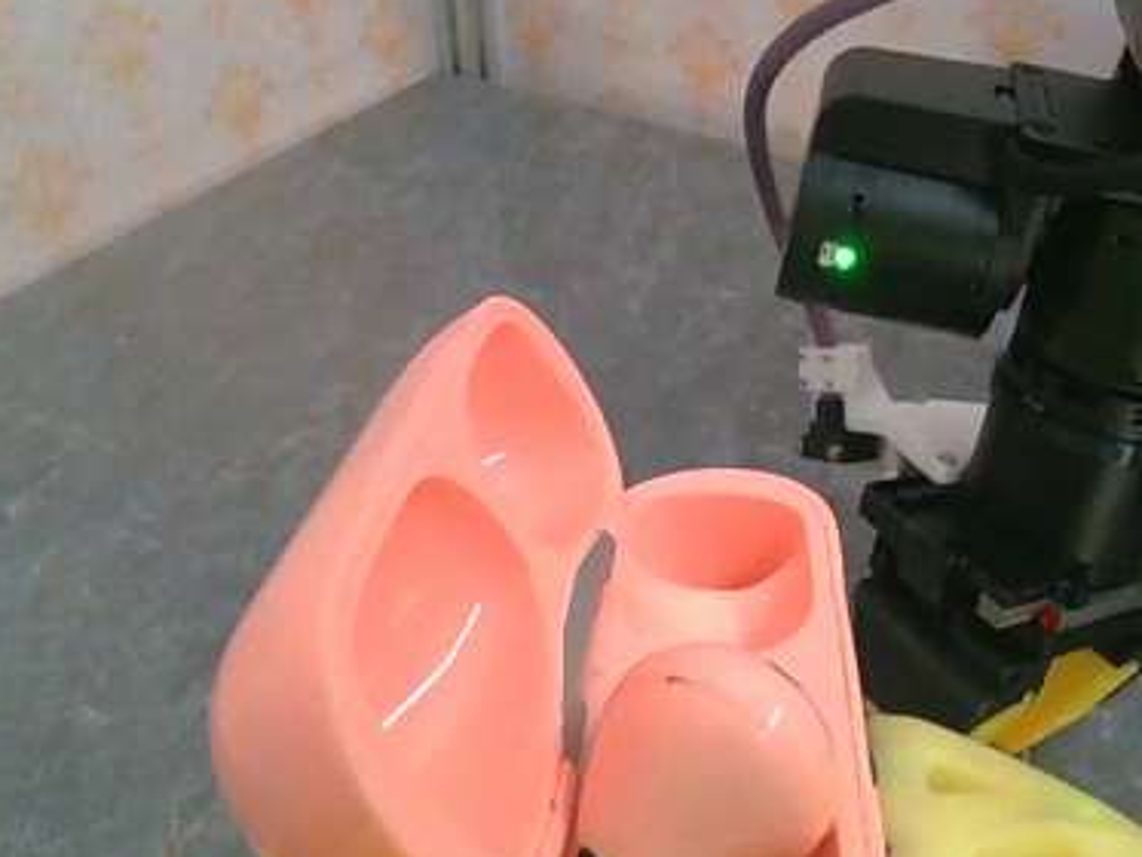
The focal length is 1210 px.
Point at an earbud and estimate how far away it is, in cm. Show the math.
Location: (711, 763)
Edge pixels: (580, 806), (834, 806)
Span in pixels = 834 - 580 = 254 px
Actual span ≈ 1.5 cm
Depth = focal length · actual span / span in pixels = 1210 · 1.5 / 254 = 7.1 cm
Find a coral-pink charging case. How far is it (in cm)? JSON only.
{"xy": [390, 763], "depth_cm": 5.8}
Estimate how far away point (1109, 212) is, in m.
0.300
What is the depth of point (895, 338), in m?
0.617
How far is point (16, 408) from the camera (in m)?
0.561
